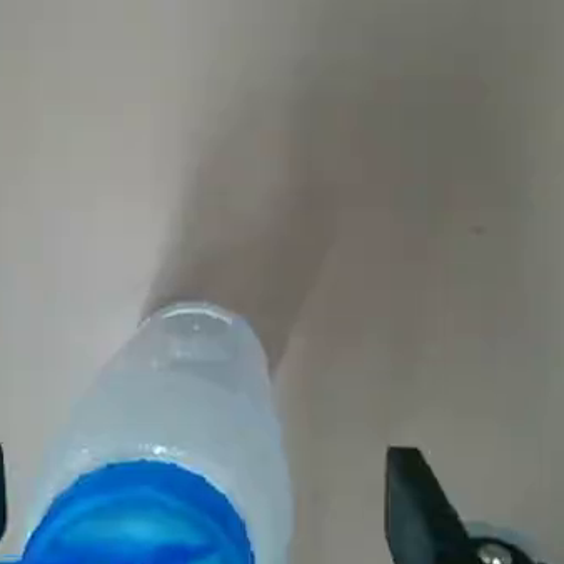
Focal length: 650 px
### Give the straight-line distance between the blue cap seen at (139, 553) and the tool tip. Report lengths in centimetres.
2.6 centimeters

